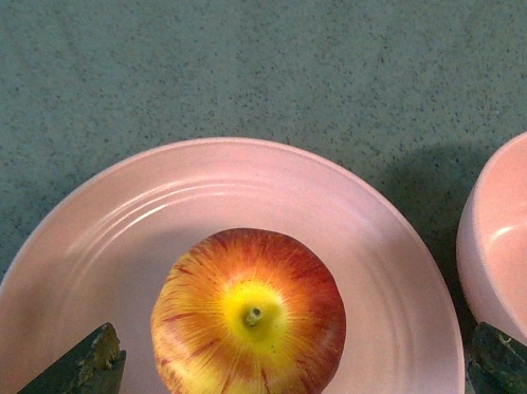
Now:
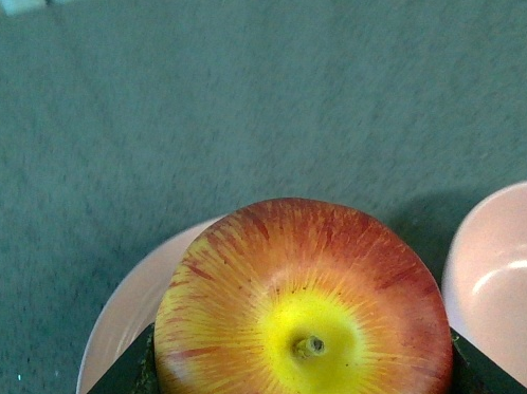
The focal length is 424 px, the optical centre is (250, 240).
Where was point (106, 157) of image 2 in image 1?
[71, 75]
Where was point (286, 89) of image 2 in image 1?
[284, 23]
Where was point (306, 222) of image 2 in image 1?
moved
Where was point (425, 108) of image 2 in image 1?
[436, 58]
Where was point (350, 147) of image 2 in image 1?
[353, 89]
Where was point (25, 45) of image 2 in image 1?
out of view
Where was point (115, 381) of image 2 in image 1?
on the gripper
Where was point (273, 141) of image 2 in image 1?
[267, 75]
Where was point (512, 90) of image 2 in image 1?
out of view
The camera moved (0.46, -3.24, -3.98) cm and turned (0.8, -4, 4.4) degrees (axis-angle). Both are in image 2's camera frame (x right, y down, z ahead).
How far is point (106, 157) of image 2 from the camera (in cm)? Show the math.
Match in image 1: (71, 75)
Lens distortion: small
Corrected for the turn = (71, 75) rotated by (-0.8, 4, -4.4) degrees = (94, 99)
Disparity in y = 99 - 157 = -58 px
Pixels from centre = 99 - 240 = -141 px
Depth = (focal length * move down - pixels from centre * move ahead) / disparity = (424 * (-3.24) - (-141) * (-3.98)) / (-58) = (-1373.76 - 561.18) / (-58) = -1934.94 / (-58) = 33.4 cm
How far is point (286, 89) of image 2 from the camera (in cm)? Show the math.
Match in image 1: (284, 23)
Lens distortion: small
Corrected for the turn = (284, 23) rotated by (-0.8, 4, -4.4) degrees = (297, 26)
Disparity in y = 26 - 89 = -63 px
Pixels from centre = 26 - 240 = -214 px
Depth = (focal length * move down - pixels from centre * move ahead) / disparity = (424 * (-3.24) - (-214) * (-3.98)) / (-63) = (-1373.76 - 851.72) / (-63) = -2225.48 / (-63) = 35.3 cm
